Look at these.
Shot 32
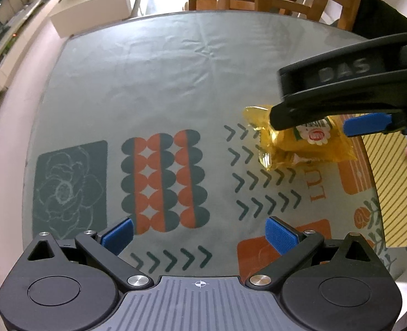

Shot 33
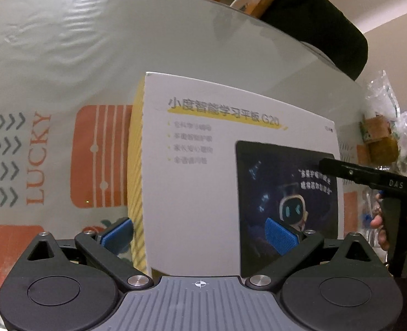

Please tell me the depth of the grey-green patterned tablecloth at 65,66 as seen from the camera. 18.9cm
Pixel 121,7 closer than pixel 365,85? yes
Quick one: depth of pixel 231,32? 32.1cm
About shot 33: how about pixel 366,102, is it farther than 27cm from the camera yes
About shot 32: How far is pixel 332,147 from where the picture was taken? 17.1cm
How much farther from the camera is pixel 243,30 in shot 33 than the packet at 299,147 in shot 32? 17.2cm
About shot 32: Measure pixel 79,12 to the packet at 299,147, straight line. 197.3cm
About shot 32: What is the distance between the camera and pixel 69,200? 17.6cm
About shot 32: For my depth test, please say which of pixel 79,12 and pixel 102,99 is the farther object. pixel 79,12
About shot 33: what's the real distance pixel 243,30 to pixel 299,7 32.3cm
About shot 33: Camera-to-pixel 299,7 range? 43.4cm
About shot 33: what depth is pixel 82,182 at 18.6cm
